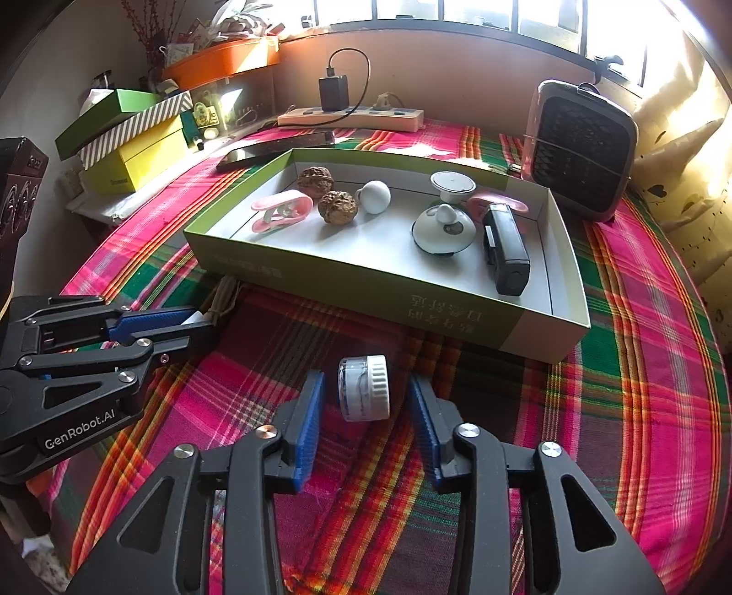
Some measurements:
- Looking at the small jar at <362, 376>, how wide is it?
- Probably around 1.9 cm.
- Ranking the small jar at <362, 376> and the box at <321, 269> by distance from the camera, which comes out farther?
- It would be the box.
